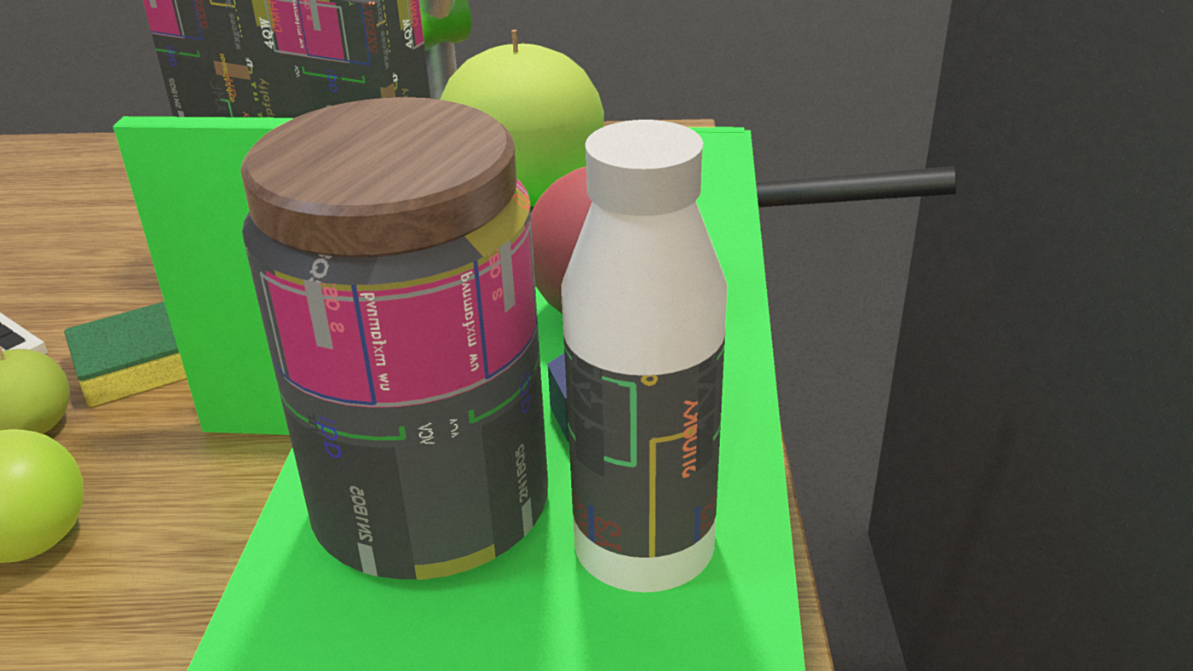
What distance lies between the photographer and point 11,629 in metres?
0.644

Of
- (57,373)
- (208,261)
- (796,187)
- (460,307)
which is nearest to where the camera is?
(460,307)

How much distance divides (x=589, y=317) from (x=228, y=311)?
501mm

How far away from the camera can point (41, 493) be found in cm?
65.9

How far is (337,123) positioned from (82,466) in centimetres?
55.7

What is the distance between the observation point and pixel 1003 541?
105.3 centimetres

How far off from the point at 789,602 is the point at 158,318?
0.675 m

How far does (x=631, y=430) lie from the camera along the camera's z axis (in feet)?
0.995

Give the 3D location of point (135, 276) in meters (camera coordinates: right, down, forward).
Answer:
(-0.414, -0.053, 0.982)

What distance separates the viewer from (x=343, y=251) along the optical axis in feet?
0.906

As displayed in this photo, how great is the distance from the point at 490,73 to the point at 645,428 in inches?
10.37

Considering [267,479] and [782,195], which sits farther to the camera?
[782,195]

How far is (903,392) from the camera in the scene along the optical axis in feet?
4.612

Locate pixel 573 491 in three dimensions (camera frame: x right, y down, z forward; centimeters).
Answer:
(-0.7, 4.8, 33.6)

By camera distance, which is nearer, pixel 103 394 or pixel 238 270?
pixel 238 270

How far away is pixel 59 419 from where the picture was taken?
31.08 inches

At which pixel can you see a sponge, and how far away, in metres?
[124,354], 0.824 metres

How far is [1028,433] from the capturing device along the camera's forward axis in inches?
38.69
